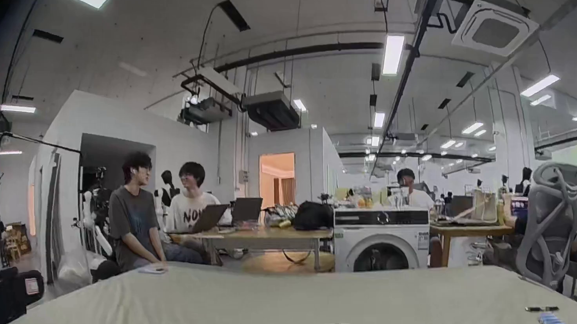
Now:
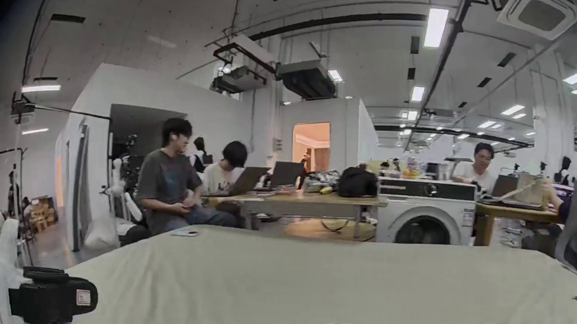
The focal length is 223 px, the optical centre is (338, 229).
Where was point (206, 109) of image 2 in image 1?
[174, 141]
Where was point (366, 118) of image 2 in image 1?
[330, 147]
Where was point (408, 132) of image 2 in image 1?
[373, 157]
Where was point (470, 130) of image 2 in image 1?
[433, 151]
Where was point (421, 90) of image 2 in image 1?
[382, 116]
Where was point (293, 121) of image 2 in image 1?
[259, 152]
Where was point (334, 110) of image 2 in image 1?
[298, 140]
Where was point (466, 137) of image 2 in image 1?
[429, 158]
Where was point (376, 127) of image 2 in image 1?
[341, 155]
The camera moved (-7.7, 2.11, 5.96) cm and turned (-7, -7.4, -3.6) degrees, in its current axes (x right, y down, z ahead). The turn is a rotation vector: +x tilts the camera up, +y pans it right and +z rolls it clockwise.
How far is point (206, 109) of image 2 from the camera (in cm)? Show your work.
Match in image 1: (174, 141)
Lens distortion: too large to triangulate
Depth by eye: about 419.8 cm
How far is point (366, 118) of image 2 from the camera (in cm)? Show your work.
Match in image 1: (330, 147)
Lens distortion: too large to triangulate
Depth by eye: about 633.7 cm
